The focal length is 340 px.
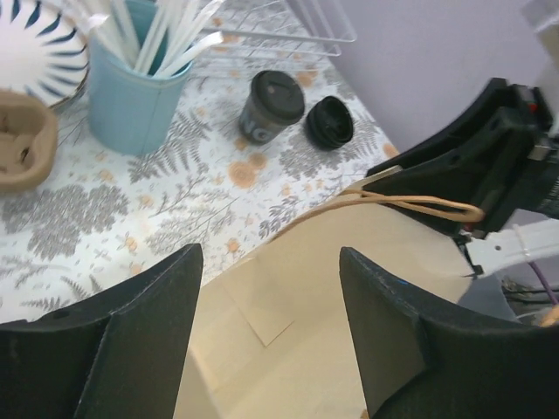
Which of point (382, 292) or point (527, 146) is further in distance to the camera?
point (527, 146)

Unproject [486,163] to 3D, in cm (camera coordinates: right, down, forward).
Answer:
(14.0, -3.2, 22.3)

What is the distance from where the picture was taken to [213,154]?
525mm

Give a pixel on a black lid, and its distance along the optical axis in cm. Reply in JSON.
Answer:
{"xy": [329, 122], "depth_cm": 61.8}

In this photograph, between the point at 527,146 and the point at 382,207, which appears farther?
the point at 382,207

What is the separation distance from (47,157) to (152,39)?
0.175 metres

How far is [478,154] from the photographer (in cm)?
21.9

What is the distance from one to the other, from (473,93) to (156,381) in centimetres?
72.9

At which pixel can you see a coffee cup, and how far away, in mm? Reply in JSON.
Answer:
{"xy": [271, 105], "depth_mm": 475}

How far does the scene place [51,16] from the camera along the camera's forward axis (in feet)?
1.553

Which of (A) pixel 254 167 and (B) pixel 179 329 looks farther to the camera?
(A) pixel 254 167

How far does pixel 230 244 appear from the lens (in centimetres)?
48.4

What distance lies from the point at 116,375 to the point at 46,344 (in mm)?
26

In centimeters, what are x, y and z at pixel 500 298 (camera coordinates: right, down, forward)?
(48.6, 18.2, 72.1)

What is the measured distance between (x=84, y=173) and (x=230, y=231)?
20.2 centimetres

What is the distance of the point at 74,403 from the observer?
61mm

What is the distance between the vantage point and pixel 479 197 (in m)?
0.238

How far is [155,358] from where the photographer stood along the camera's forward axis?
93 millimetres

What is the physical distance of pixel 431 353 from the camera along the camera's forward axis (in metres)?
0.064
